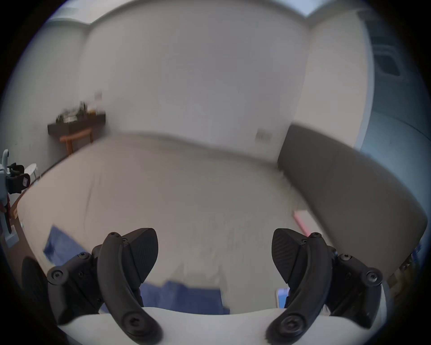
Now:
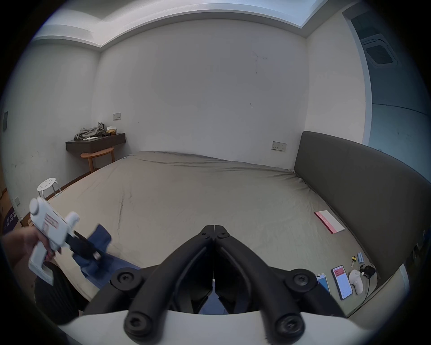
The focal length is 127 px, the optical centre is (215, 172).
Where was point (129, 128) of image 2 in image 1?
[110, 107]
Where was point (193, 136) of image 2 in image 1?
[173, 118]
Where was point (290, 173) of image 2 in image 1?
[273, 165]
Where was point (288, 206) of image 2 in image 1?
[264, 204]
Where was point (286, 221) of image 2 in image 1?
[259, 220]
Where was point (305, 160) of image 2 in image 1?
[290, 153]
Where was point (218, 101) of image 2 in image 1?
[203, 82]
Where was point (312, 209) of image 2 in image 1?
[290, 208]
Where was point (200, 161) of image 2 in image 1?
[178, 146]
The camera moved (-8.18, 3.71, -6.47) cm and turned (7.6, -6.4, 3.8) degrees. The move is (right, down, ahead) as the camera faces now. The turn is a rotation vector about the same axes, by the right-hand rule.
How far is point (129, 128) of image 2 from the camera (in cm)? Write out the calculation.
Match in image 1: (110, 107)
Lens distortion: too large to triangulate
Estimated depth ~ 141.6 cm
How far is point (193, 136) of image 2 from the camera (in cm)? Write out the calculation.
Match in image 1: (173, 118)
Lens distortion: too large to triangulate
Estimated depth ~ 139.2 cm
